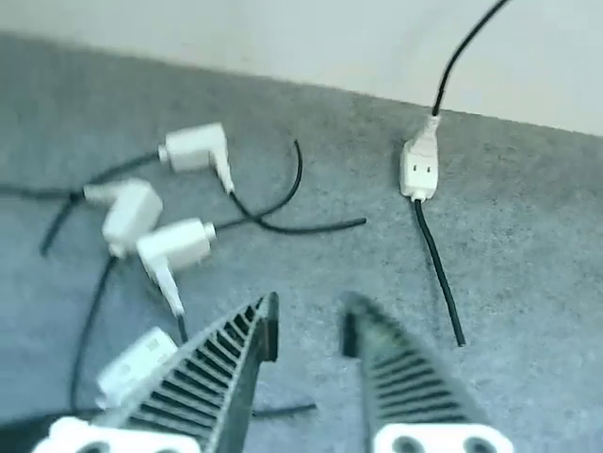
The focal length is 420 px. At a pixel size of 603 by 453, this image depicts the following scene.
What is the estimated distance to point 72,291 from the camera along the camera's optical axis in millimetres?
309

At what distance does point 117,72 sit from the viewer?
1.462ft

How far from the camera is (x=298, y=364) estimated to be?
288 mm

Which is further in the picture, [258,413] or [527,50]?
[527,50]

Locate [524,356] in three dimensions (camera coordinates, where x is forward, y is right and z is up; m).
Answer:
(0.303, 0.149, -0.092)

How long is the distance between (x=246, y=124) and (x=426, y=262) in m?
0.217

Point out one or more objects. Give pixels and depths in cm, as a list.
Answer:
- white socket block (418, 168): 38.2 cm

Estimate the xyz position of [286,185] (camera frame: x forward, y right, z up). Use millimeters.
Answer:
(376, -24, 37)

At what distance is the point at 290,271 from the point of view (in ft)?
1.073

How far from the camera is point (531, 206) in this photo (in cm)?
38.5

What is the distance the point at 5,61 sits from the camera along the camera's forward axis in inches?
17.47

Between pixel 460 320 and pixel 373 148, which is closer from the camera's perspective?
pixel 460 320

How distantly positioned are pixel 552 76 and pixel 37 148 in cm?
48.6

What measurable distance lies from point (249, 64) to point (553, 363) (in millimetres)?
391

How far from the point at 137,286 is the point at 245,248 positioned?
0.274 feet

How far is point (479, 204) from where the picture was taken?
383 millimetres

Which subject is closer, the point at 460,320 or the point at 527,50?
the point at 460,320

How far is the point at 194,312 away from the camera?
1.000 ft
